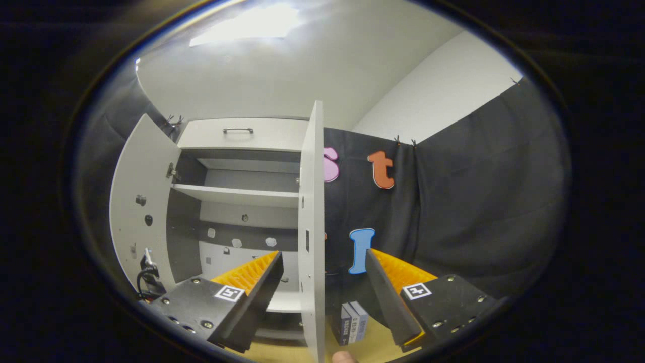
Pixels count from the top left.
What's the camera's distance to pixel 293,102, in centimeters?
188.4 cm
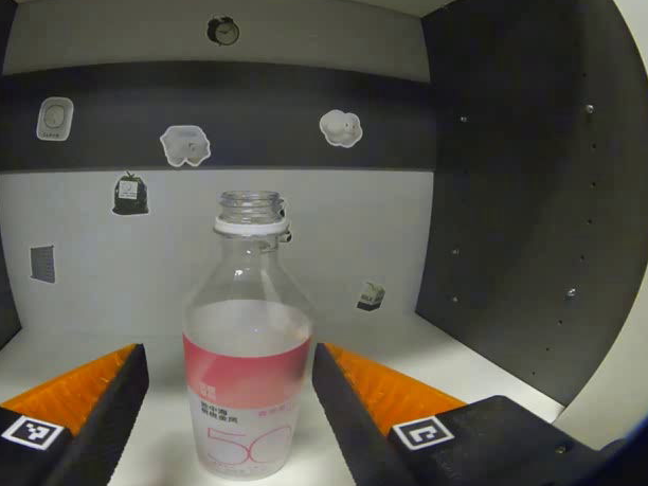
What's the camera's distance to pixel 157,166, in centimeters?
27.4 cm
